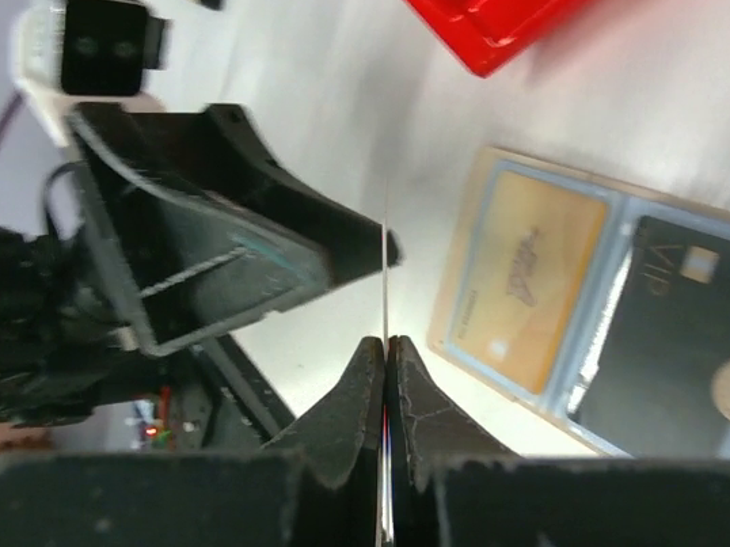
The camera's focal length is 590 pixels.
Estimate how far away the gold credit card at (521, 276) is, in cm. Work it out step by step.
Physical span: about 8.7 cm
Endpoints: (489, 366), (555, 184)
Span in pixels = sqrt((555 - 489)^2 + (366 - 184)^2) = 194 px
Distance = focal length * physical span / span in pixels = 590 * 8.7 / 194 = 26.5 cm
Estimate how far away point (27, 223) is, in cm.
68.7
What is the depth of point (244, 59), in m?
0.437
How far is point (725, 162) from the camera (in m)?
0.203
